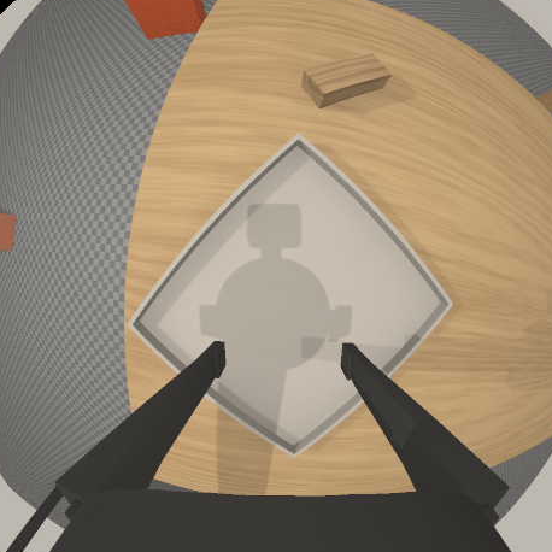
From this vantage point, how far off is the tray at (x=292, y=298) in centimetres? A rough figure will do. Digits only.
Answer:
19
Determine whether the block at (x=344, y=78) is positioned at a distance of less than 9 cm from the camera. (yes/no)
Answer:
No.
How far does the point at (x=551, y=250) lie from the point of view of this shot in centimetres? A rough figure will do. Digits only.
Answer:
19
How far is the point at (x=339, y=146) from where the picture was taken in centimetres? A rough figure will do. Digits only.
Answer:
18
